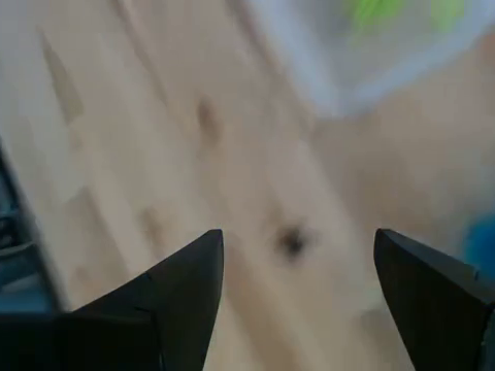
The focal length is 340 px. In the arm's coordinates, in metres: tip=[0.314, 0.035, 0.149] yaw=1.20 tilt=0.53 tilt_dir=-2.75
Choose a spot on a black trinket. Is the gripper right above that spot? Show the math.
Black trinket: pixel (292, 242)
Where the gripper would land: (363, 212)
Offset right in the picture: about -0.056 m
Offset up in the picture: about -0.026 m
Picture right, in the arm's axes = (cos(yaw), sin(yaw)) = (cos(1.20), sin(1.20)) = (0.362, 0.932)
Picture up, in the arm's axes = (-sin(yaw), cos(yaw)) = (-0.932, 0.362)
Move = offset right * picture right + offset up * picture up = -0.056 * (0.362, 0.932) + (-0.026) * (-0.932, 0.362) = (0.004, -0.062) m
New position = tip + move = (0.314, 0.035) + (0.004, -0.062) = (0.318, -0.027) m
Distance to move = sqrt(0.004^2 + (-0.062)^2) = 0.062 m
Lined up (within 0.02 m)? 0.062 >= 0.02, so no
